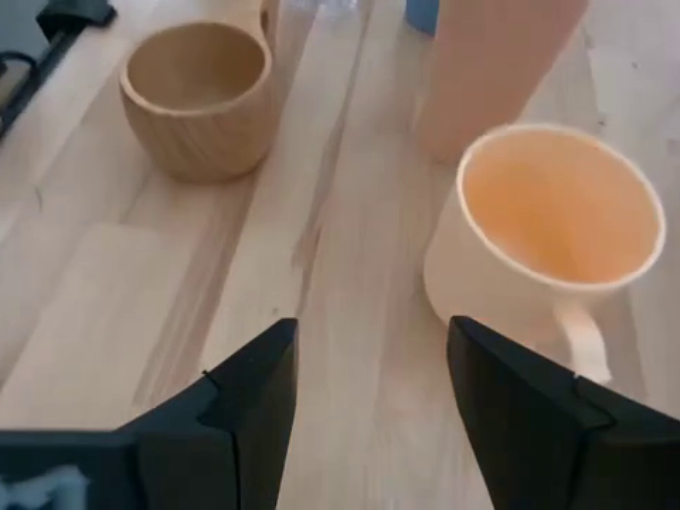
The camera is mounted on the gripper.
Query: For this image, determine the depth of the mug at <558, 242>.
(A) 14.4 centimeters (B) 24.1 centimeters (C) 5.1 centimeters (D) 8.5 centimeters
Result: B
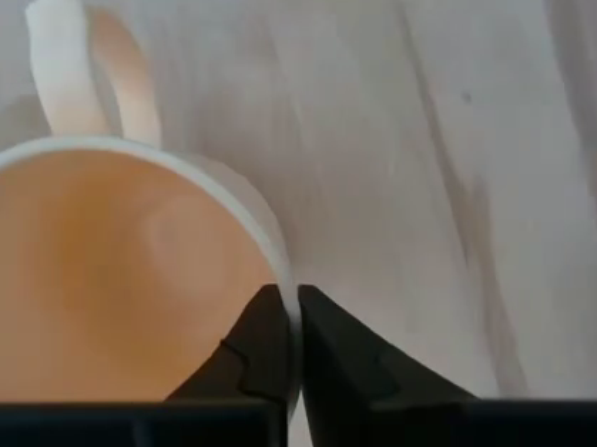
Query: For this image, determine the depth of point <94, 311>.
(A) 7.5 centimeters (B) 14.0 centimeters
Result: B
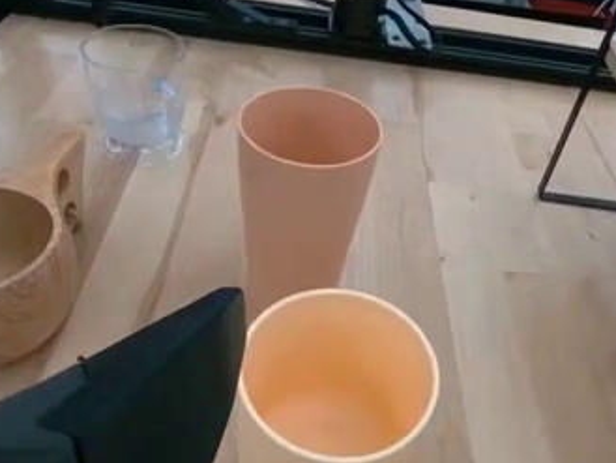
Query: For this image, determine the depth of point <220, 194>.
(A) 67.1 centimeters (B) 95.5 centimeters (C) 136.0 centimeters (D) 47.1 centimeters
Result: D
